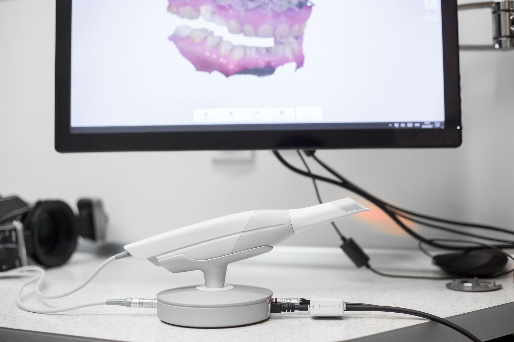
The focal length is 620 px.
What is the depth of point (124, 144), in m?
0.821
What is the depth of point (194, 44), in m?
0.829
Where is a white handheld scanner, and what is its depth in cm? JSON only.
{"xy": [234, 239], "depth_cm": 68.5}
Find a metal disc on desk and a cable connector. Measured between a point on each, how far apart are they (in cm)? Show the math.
Metal disc on desk: pixel (213, 305), depth ≈ 65.2 cm
Cable connector: pixel (308, 306), depth ≈ 69.3 cm
Offset in the image plane ≈ 10.4 cm
Depth offset = 69.3 − 65.2 = 4.1 cm
Straight-line distance = √(offset in the image plane² + depth offset²) = √(10.4² + 4.1²) = 11.2 cm
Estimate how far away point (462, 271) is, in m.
0.865
